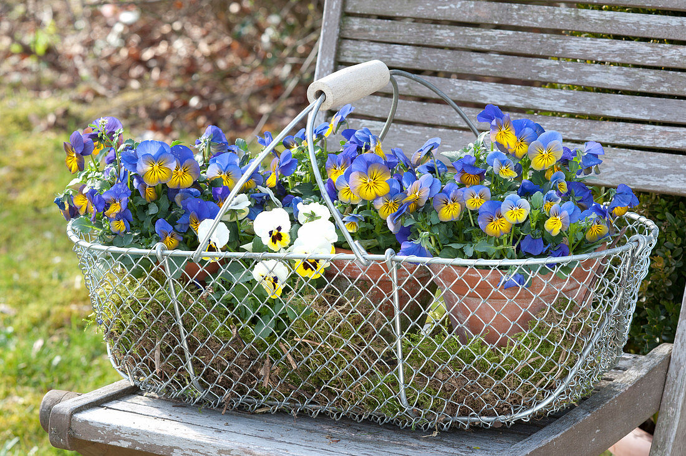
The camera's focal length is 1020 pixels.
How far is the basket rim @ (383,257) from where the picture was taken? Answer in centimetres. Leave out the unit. 75
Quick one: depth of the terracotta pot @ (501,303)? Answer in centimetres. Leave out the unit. 79
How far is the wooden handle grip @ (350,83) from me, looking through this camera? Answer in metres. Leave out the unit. 0.81
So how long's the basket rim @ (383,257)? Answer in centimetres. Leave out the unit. 45
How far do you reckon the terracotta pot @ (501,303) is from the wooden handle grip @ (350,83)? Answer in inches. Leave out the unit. 8
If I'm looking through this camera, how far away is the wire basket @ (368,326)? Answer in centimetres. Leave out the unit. 81
